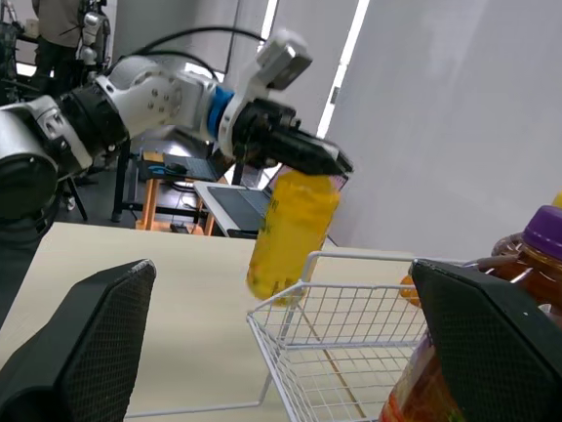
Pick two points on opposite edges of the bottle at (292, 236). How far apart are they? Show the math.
True size ≈ 5.9 cm
Edge pixels: (262, 226), (320, 247)
Size in pixels = √((320 - 262)² + (247 - 226)²) = 62 px
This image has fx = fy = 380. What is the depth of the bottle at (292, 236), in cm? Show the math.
Depth = focal length × true size / size in pixels = 380 × 5.9 / 62 = 36.2 cm
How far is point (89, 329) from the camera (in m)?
0.065
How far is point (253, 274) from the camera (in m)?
0.379
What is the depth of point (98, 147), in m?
0.339
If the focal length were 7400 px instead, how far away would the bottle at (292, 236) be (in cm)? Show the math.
Depth = focal length × true size / size in pixels = 7400 × 5.9 / 62 = 704.2 cm
